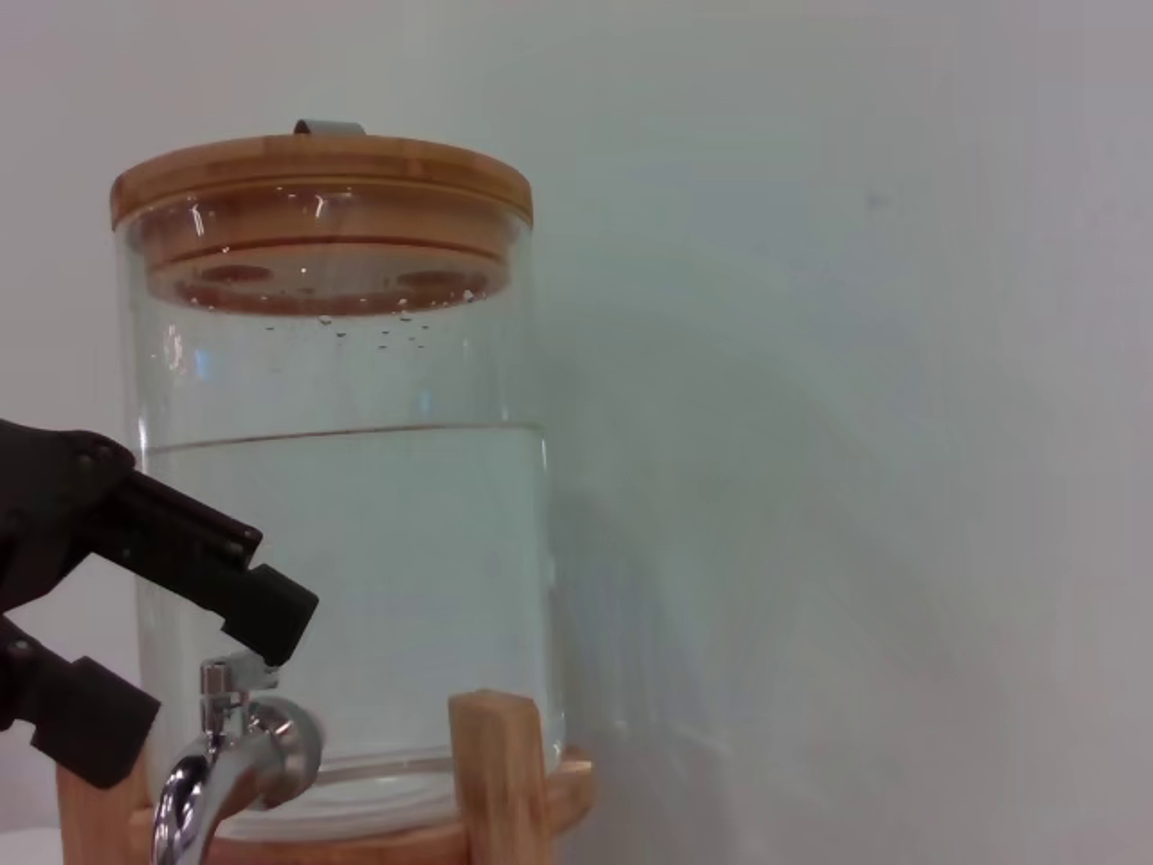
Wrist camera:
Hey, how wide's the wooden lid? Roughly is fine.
58 mm.
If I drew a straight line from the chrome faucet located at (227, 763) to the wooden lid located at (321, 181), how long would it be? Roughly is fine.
179 mm.
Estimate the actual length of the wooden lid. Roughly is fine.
145 mm.
